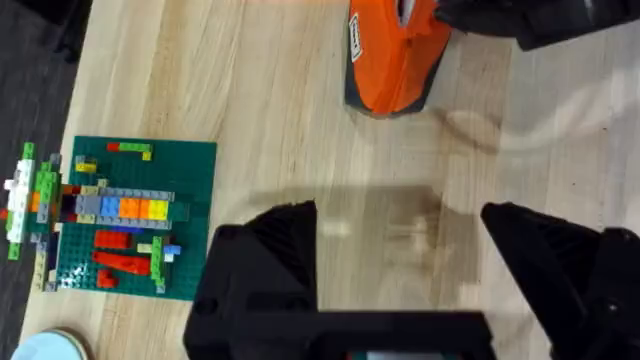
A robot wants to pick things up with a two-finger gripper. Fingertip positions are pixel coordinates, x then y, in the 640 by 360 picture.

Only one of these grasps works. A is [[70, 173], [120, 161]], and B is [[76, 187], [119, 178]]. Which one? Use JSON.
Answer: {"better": "A", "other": "slips"}

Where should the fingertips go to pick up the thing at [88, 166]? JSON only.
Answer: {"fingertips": [[90, 183], [99, 148]]}

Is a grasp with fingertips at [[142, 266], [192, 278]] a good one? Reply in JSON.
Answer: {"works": true}

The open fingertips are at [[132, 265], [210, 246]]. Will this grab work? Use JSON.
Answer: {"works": true}

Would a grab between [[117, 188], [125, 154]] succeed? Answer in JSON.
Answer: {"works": false, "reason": "finger_hits_object"}

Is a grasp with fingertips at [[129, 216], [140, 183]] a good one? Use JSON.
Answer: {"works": false, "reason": "misses"}

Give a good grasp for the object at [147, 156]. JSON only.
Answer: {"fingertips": [[128, 164], [136, 134]]}

